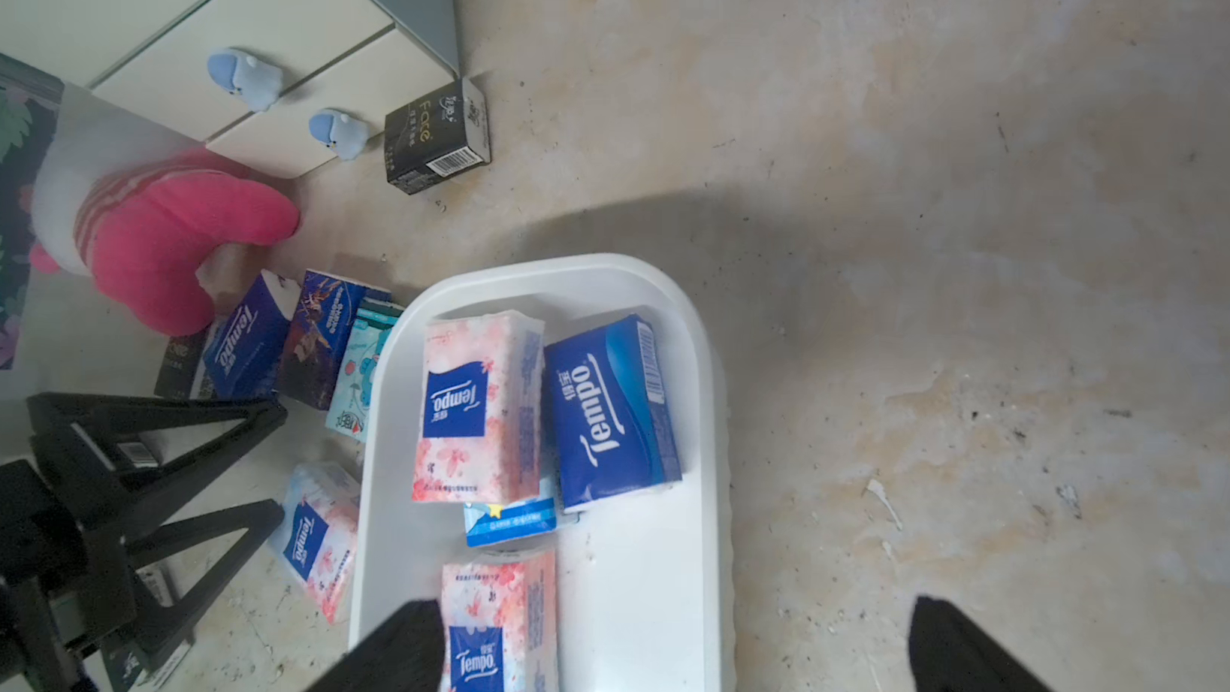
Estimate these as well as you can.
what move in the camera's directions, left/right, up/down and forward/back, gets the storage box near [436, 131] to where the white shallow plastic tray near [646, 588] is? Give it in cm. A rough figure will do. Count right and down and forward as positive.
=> 13, 23, -7
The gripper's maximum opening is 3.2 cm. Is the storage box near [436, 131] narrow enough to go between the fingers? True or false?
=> false
